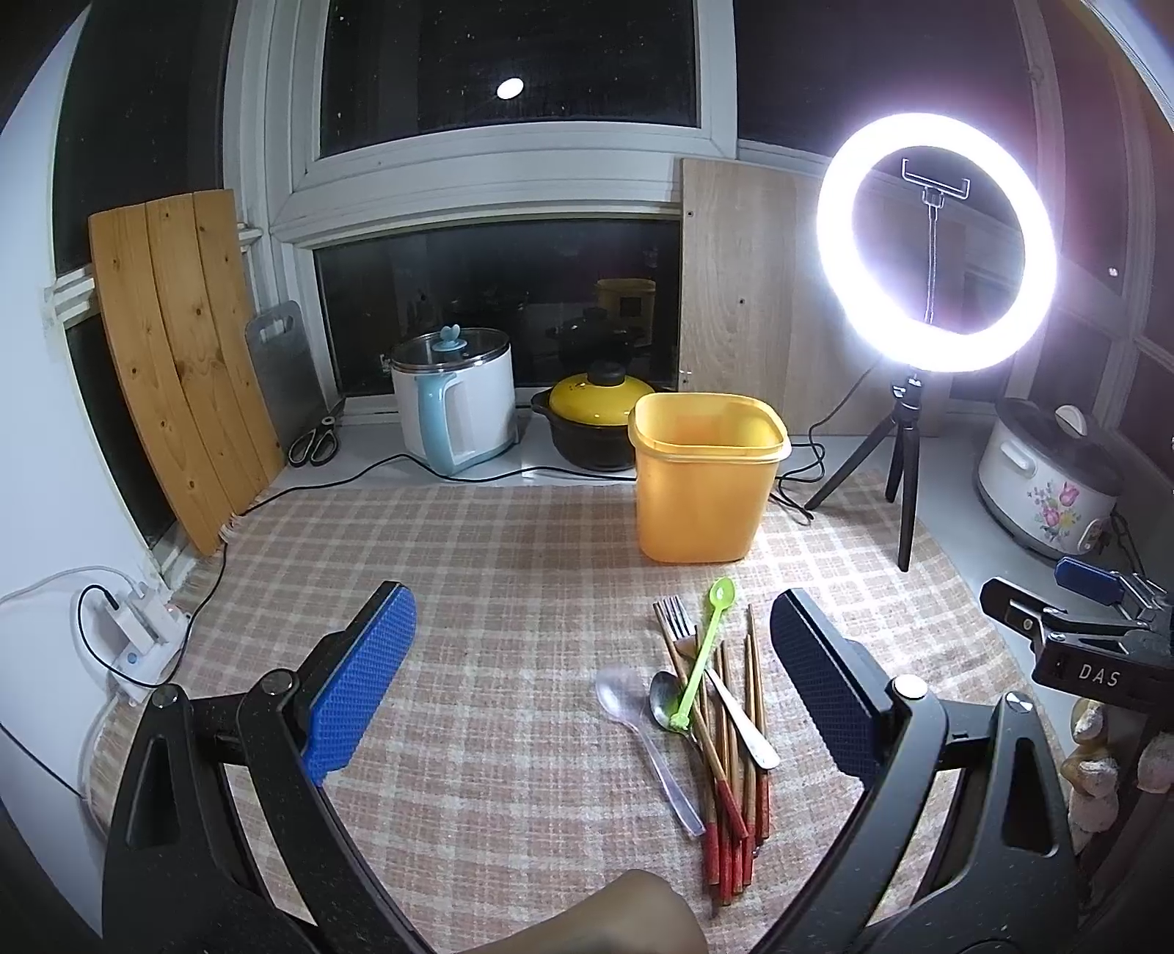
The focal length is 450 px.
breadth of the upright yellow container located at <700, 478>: 12.8 cm
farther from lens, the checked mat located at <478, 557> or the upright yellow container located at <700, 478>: The checked mat
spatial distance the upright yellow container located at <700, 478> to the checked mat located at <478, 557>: 23.9 cm
